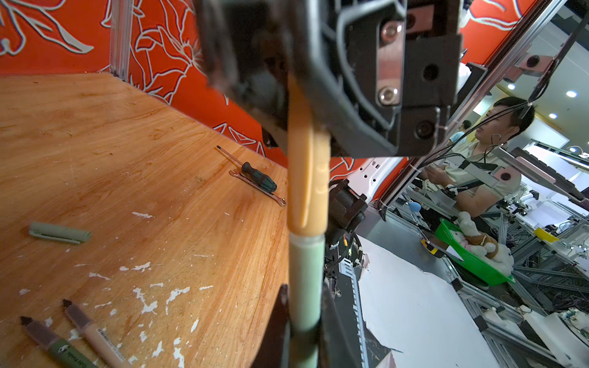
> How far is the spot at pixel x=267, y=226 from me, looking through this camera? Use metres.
It's roughly 0.456 metres from the lens.
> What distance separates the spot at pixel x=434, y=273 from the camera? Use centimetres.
Roughly 64.0 centimetres.
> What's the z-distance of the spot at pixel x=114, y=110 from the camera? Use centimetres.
The depth is 50.8 centimetres.
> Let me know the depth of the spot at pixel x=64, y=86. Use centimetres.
The camera is 48.9 centimetres from the spot at pixel x=64, y=86.
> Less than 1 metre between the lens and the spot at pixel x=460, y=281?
yes
